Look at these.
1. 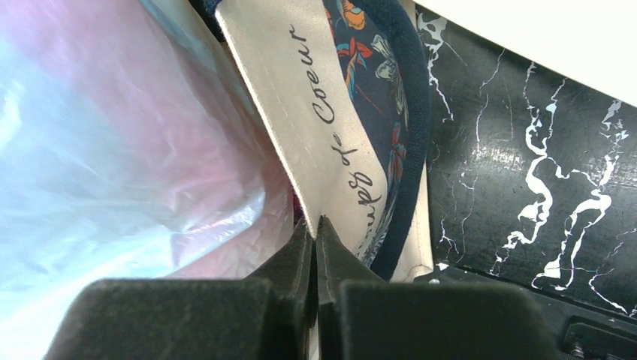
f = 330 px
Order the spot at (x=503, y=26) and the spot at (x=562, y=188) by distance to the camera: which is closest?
the spot at (x=503, y=26)
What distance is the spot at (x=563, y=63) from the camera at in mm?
200 millimeters
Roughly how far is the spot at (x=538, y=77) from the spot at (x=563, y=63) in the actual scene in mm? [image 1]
81 millimeters
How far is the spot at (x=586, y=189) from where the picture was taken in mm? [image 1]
279 millimeters
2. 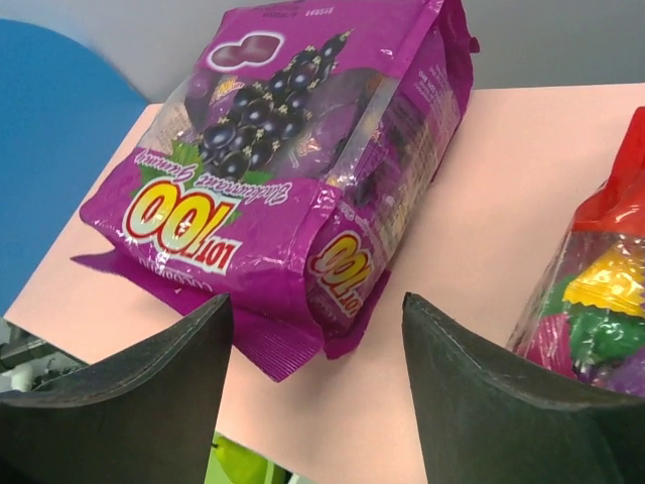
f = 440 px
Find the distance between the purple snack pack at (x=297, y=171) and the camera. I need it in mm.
159 millimeters
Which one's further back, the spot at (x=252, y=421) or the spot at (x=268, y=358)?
the spot at (x=252, y=421)
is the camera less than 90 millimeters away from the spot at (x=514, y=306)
no
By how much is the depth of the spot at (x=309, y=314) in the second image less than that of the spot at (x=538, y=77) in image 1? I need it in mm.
128 millimeters
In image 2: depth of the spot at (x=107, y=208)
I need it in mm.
193 millimeters
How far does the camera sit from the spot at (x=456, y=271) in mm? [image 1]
365 millimeters
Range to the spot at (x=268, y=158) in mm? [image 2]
171 millimeters
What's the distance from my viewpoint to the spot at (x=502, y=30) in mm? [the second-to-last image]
211 millimeters
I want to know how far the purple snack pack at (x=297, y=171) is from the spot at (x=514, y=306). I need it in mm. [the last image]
95 millimeters
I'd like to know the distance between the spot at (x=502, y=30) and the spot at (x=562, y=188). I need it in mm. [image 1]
162 millimeters
